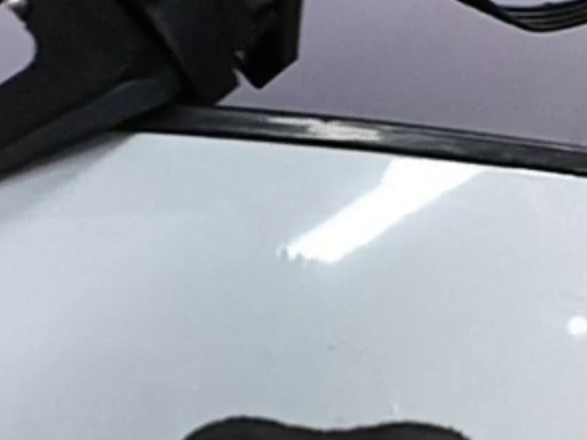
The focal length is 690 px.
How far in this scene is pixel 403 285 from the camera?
11.2 cm

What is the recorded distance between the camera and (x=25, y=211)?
4.43 inches

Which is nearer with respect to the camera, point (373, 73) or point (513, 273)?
point (513, 273)

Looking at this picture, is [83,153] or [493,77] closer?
[83,153]

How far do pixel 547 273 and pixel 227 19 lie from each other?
68 mm

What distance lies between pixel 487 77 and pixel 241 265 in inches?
20.13

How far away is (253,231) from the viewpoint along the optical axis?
0.368ft

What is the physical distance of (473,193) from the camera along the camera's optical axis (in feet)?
0.375

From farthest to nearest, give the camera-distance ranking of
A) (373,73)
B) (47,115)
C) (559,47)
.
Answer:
1. (373,73)
2. (559,47)
3. (47,115)

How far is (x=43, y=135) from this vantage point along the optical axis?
104mm

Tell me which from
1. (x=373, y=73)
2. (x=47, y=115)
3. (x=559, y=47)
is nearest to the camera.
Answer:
(x=47, y=115)

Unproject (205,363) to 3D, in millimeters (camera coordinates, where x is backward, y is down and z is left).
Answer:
(-109, 23, 14)

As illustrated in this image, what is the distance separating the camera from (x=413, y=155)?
0.377 ft

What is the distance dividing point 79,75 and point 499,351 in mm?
80

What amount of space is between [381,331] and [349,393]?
0.011m

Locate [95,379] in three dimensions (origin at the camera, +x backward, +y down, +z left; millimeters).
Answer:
(-109, 26, 33)

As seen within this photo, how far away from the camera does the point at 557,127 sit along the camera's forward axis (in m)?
0.547

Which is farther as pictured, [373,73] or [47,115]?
[373,73]

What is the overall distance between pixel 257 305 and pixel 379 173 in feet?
0.098

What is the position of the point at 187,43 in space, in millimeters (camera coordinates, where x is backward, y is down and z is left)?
(-98, -26, 16)

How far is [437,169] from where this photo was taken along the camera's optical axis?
11.5 cm

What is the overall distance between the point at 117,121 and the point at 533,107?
50.9 centimetres

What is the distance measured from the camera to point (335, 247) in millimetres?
112
